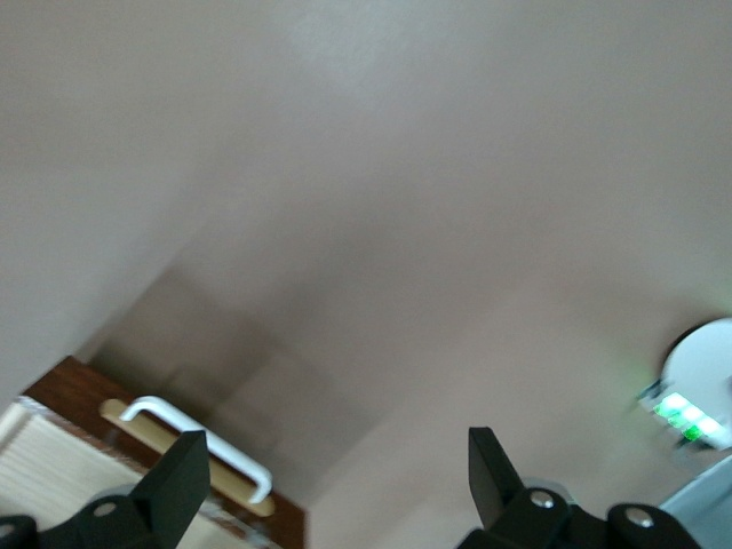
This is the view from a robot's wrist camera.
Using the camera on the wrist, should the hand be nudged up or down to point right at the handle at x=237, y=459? down
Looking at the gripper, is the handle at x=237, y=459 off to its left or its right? left
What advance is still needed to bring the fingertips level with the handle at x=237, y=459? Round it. around 27 centimetres
